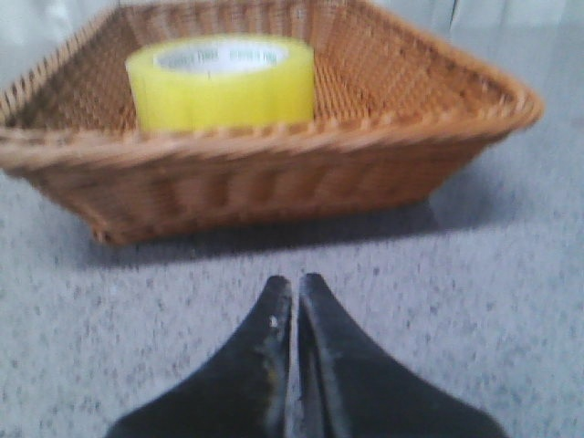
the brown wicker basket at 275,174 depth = 182 millimeters
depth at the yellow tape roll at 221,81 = 222 millimeters
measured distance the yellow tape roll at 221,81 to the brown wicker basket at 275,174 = 68 millimeters
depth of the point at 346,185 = 200 millimeters
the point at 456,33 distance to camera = 573 millimeters
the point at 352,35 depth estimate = 389 millimeters
